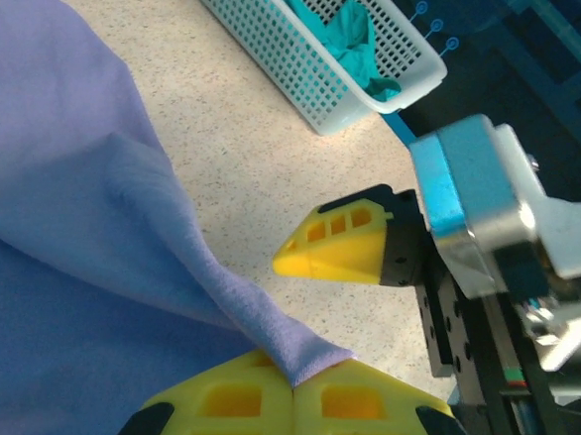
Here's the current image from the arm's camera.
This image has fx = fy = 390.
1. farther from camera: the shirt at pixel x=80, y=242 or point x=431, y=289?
The shirt at pixel x=80, y=242.
